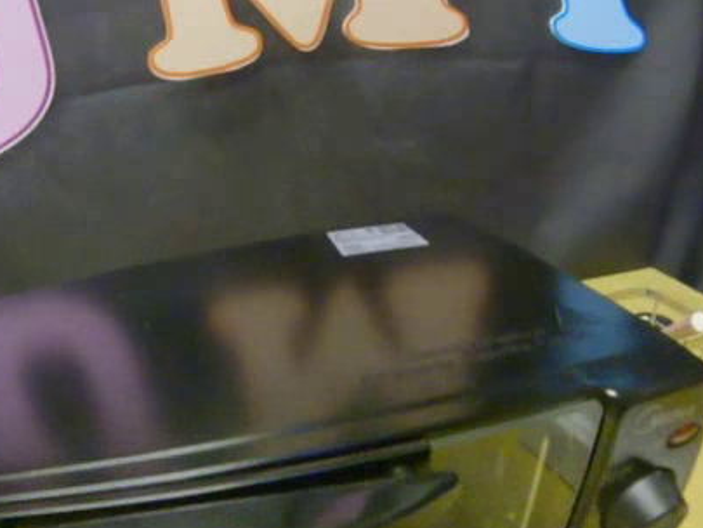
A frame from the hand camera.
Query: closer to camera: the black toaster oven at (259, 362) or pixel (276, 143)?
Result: the black toaster oven at (259, 362)
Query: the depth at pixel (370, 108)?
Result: approx. 61.4 centimetres
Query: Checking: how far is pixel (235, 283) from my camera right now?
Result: approx. 26.5 centimetres
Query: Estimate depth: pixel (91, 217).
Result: approx. 56.7 centimetres
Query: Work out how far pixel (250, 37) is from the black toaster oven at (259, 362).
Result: approx. 48.5 centimetres
